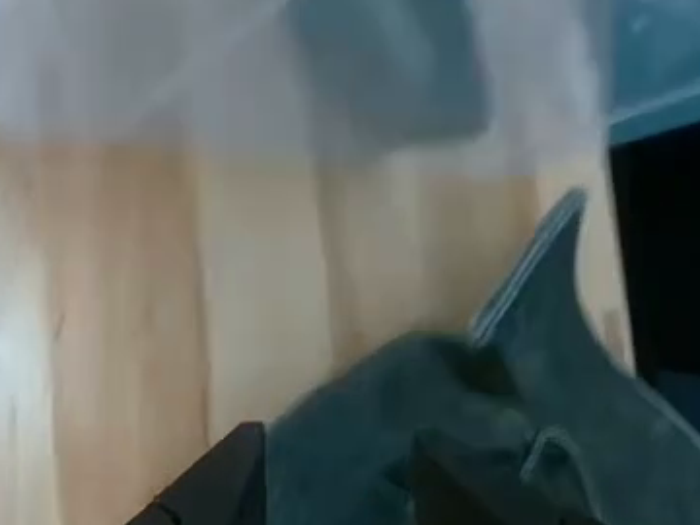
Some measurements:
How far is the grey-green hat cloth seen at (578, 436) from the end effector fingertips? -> Roughly 16.9 centimetres.
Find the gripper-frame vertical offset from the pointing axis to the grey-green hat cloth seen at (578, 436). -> Down: 6.1 centimetres.
